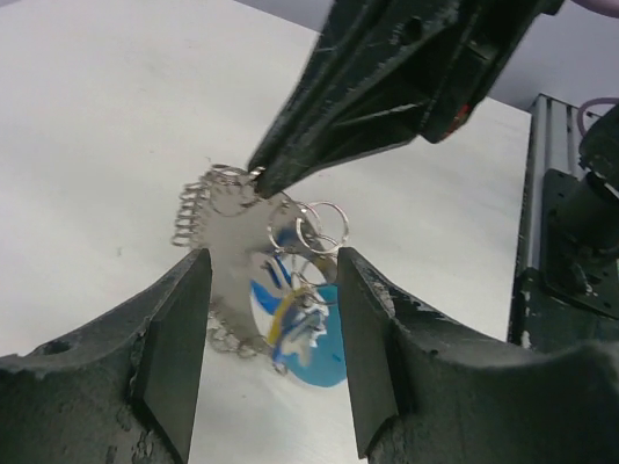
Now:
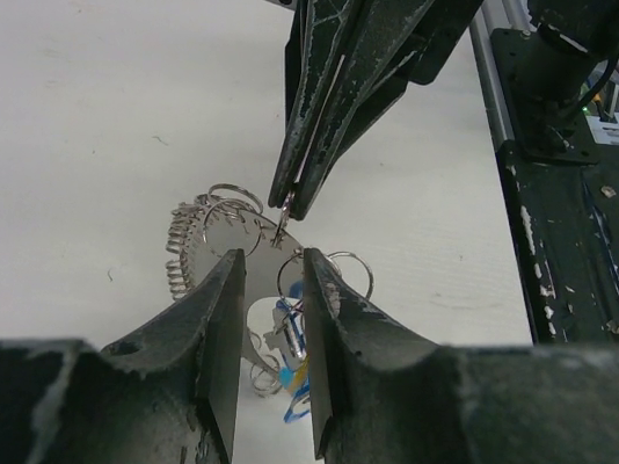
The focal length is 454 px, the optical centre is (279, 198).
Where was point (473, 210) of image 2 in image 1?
[473, 316]
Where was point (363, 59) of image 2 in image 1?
[353, 72]
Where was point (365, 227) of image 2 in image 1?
hidden
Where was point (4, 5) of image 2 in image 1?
[133, 26]
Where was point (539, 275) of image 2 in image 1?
hidden
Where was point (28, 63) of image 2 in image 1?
[132, 71]
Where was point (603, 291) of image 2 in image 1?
hidden
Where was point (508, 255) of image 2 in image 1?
hidden
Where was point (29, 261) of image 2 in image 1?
[61, 215]
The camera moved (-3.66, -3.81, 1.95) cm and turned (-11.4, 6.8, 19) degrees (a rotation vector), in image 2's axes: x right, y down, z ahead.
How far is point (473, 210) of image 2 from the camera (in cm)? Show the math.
In image 1: (473, 316)
Lens distortion: small
With the camera's turn undone = (473, 316) rotated by (11.4, -6.8, -19) degrees = (421, 165)
Parallax in x = 421 - 473 = -52 px
Pixels from centre = 421 - 279 = 142 px
Depth = (focal length * move right - pixels from centre * move ahead) / parallax = (454 * (-3.66) - 142 * 1.95) / (-52) = (-1661.64 - 276.9) / (-52) = -1938.54 / (-52) = 37.3 cm
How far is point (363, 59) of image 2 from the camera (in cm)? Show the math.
In image 1: (353, 72)
Lens distortion: small
With the camera's turn undone = (353, 72) rotated by (11.4, -6.8, -19) degrees = (239, -40)
Parallax in x = 239 - 363 = -124 px
Pixels from centre = 239 - 279 = -40 px
Depth = (focal length * move right - pixels from centre * move ahead) / parallax = (454 * (-3.66) - (-40) * 1.95) / (-124) = (-1661.64 - (-78)) / (-124) = -1583.64 / (-124) = 12.8 cm
